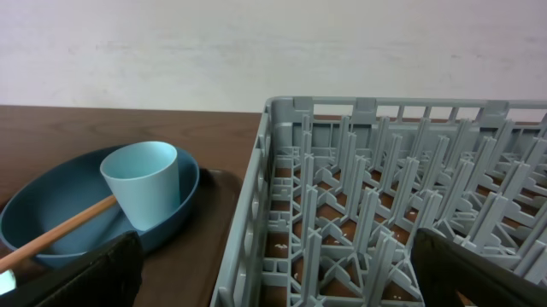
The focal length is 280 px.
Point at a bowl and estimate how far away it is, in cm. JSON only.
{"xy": [65, 191], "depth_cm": 33.7}
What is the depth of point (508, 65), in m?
0.523
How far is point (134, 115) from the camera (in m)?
0.617
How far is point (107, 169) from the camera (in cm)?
28.3
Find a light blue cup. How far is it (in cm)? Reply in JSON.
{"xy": [139, 169], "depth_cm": 30.9}
